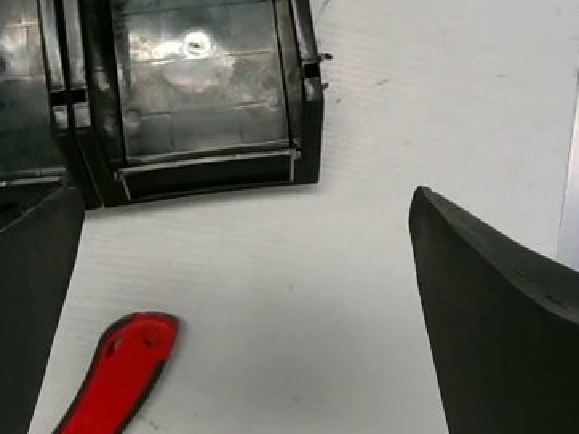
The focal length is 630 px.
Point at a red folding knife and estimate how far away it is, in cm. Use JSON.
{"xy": [136, 343], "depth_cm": 34.7}
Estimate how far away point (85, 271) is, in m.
0.367
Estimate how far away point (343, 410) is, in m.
0.371
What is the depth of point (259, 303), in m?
0.372
